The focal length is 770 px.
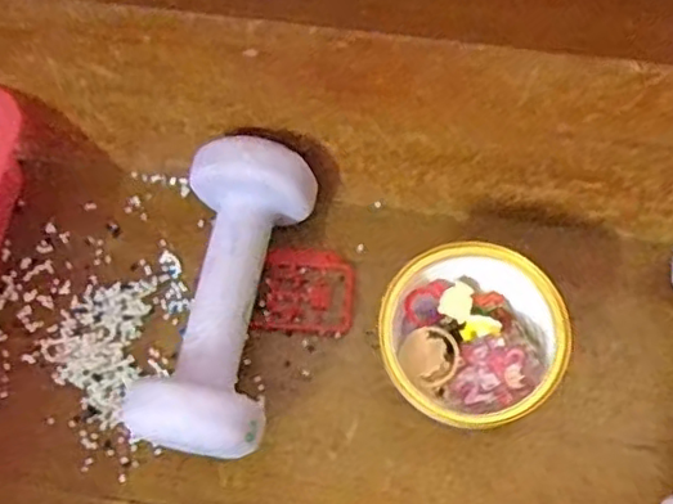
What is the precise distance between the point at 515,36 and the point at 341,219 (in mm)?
171

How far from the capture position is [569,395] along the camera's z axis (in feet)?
1.472

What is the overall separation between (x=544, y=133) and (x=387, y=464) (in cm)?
20.7

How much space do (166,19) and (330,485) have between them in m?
0.271

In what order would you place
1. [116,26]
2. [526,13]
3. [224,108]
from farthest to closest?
[224,108] → [116,26] → [526,13]

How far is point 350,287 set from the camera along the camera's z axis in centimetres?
48.2

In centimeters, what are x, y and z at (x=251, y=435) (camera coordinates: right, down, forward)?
(-4.5, 9.7, 40.5)

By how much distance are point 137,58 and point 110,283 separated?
145 millimetres

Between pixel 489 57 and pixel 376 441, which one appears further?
pixel 376 441

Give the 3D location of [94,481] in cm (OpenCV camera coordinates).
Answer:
(-14.1, 13.3, 44.6)

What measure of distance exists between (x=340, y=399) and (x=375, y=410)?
2.2 cm

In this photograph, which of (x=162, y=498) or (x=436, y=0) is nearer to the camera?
(x=436, y=0)

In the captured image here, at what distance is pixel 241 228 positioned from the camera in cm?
43.8

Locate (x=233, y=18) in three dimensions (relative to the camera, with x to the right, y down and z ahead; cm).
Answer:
(-5.2, -11.8, 39.0)

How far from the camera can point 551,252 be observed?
1.575ft

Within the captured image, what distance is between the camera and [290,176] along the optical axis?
17.39 inches

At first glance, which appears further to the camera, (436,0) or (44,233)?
(44,233)

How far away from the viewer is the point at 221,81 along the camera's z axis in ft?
1.422

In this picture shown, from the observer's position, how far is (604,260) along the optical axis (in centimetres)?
47.5

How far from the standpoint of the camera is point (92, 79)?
0.447m

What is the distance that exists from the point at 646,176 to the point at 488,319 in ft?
0.396

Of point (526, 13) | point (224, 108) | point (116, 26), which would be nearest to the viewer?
point (526, 13)

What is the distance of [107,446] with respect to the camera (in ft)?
1.482
